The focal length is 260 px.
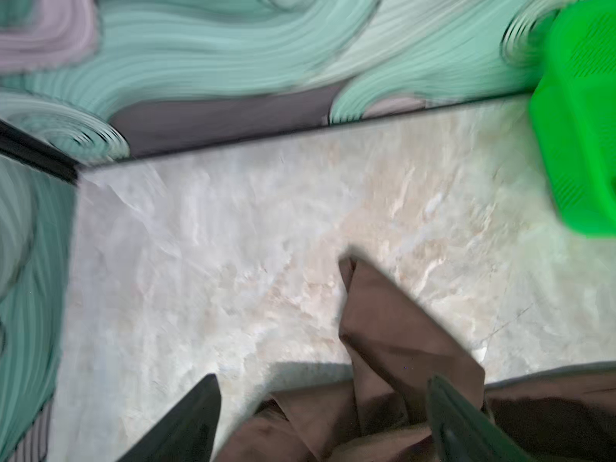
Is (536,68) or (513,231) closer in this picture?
(513,231)

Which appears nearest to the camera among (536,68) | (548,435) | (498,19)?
(548,435)

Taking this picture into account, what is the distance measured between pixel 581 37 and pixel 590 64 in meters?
0.058

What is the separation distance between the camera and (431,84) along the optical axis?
36.7 centimetres

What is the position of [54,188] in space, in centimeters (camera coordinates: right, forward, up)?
(-42.2, 46.0, 6.6)

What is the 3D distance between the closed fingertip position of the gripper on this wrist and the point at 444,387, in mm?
42

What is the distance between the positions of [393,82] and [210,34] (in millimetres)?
237

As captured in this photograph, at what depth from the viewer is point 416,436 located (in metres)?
0.235

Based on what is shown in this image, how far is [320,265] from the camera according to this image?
0.350 metres

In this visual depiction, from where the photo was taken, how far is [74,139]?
0.425 m

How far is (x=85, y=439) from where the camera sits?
1.136 ft

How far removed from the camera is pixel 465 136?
1.175 feet

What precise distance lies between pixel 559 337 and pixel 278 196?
0.386 m

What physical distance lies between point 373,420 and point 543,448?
18.2cm

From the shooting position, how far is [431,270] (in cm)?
32.5

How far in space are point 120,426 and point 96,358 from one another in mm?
92

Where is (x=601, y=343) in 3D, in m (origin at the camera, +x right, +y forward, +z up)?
(0.337, 0.274, -0.120)

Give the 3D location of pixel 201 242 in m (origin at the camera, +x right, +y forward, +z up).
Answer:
(-0.153, 0.386, -0.017)

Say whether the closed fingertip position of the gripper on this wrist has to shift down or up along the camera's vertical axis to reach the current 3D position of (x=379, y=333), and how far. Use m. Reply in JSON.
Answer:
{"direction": "down", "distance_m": 0.063}

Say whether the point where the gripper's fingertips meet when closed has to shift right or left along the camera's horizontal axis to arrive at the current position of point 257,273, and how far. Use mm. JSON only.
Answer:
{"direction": "left", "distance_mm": 73}

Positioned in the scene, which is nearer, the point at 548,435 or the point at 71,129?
the point at 548,435

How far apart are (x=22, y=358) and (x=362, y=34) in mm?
610

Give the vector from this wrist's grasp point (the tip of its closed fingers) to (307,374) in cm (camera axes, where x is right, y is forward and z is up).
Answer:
(-0.5, 22.9, -11.5)

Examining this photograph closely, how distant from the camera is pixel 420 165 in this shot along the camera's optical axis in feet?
1.177

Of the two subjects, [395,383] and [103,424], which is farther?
[103,424]

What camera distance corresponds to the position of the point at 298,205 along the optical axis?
37.5 cm

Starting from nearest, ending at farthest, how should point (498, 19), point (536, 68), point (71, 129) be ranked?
point (498, 19) < point (536, 68) < point (71, 129)
